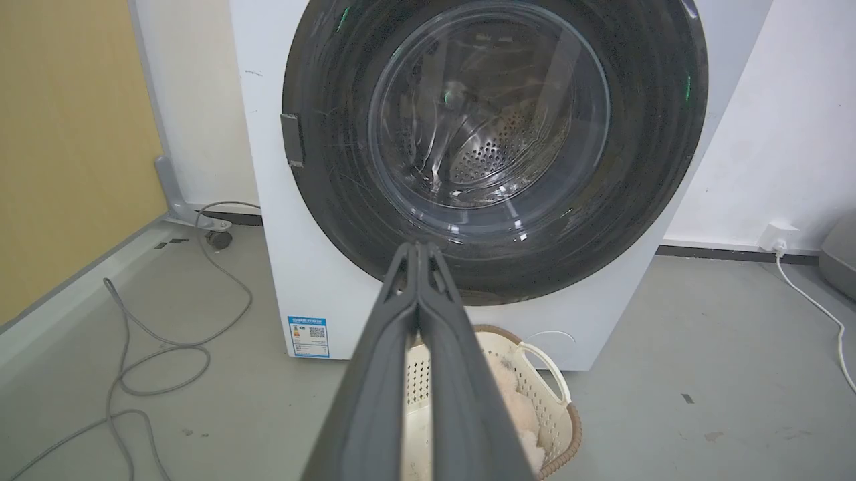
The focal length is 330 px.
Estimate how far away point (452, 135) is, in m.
0.475
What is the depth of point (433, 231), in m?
0.506
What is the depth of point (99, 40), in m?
0.717
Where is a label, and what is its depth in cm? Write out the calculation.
Pixel: (307, 328)
Edge pixels: (290, 337), (327, 337)
Apparent size = 327 - 290 = 37 px
Real size ≈ 7.1 cm
Distance = focal length · real size / apparent size = 330 · 7.1 / 37 = 63.3 cm
